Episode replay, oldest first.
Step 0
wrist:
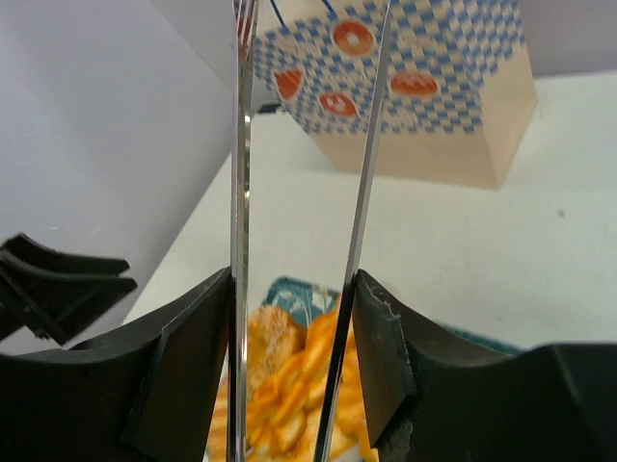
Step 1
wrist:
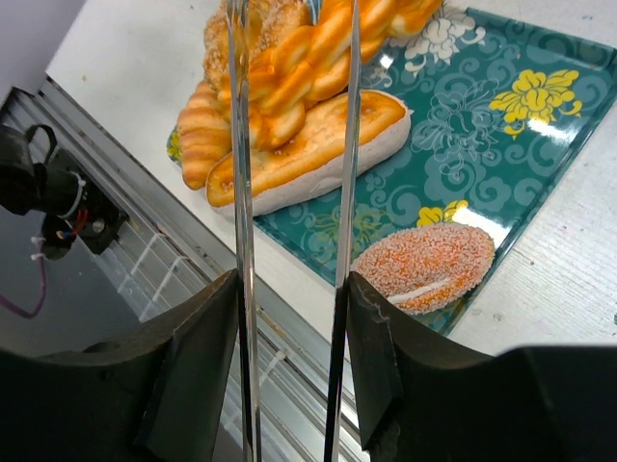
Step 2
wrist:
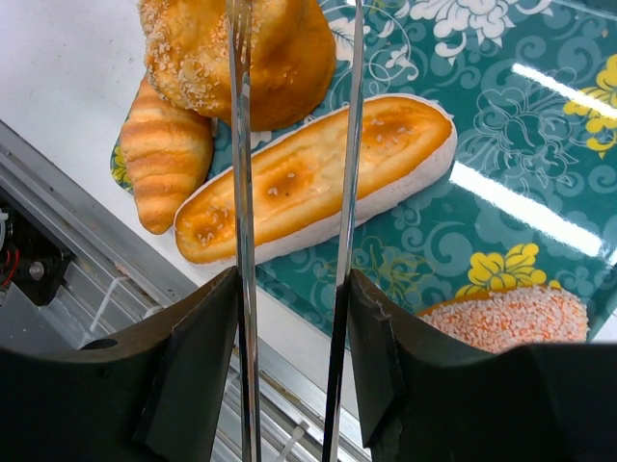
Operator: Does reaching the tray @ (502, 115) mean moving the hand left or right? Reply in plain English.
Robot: The side of the gripper that the tray @ (502, 115) is on is the right.
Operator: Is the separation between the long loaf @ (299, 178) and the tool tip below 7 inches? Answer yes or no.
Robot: yes
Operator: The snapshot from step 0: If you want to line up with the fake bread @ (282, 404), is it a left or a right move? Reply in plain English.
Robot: Relative to the end effector, the fake bread @ (282, 404) falls on the left.
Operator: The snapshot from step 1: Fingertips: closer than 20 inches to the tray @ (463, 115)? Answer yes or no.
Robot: yes
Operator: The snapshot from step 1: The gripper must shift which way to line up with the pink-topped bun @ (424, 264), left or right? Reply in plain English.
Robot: Relative to my fingers, the pink-topped bun @ (424, 264) is on my right.
